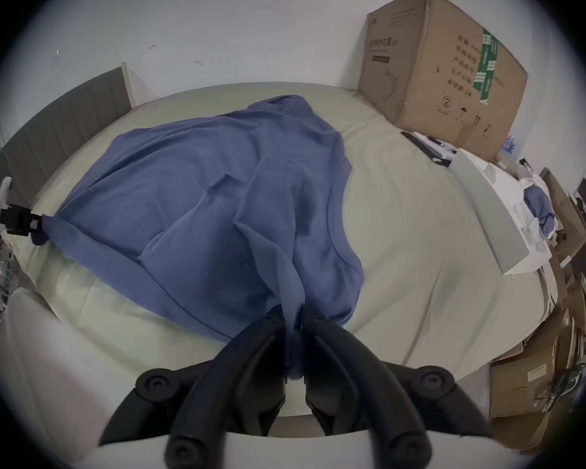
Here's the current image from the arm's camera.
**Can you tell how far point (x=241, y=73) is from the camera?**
Roughly 30.2 in

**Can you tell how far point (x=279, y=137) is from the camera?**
Roughly 11.2 in

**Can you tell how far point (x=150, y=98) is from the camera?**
Roughly 31.2 in

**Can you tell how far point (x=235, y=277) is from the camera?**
Roughly 6.0 in

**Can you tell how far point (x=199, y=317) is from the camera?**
Roughly 5.1 in

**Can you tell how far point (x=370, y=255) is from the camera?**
Roughly 7.0 in

